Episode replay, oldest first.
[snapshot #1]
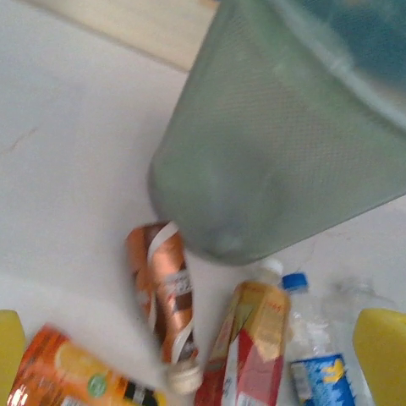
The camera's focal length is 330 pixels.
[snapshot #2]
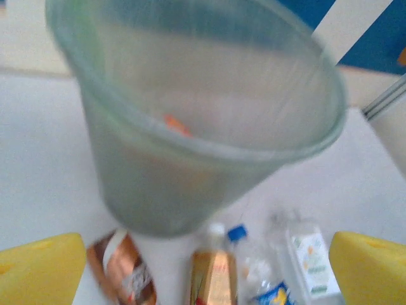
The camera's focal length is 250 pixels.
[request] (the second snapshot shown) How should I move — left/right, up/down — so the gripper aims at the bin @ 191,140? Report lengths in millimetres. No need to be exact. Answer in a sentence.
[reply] Aligning the claw with the bin @ 191,140 in the gripper's frame takes 9 mm left and 15 mm up.
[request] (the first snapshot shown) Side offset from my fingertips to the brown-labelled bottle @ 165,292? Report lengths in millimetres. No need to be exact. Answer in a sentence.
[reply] The arm's lateral step to align the jaws with the brown-labelled bottle @ 165,292 is 20 mm left.
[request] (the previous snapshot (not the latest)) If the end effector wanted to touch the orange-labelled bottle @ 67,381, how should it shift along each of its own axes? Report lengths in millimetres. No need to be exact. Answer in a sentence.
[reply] The hand-frame displacement from the fingertips to the orange-labelled bottle @ 67,381 is 89 mm left, 157 mm down and 95 mm forward.
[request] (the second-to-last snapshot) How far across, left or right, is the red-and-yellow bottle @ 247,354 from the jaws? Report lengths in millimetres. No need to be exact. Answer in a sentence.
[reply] Compared with the fingertips, the red-and-yellow bottle @ 247,354 sits off to the side by 57 mm right.
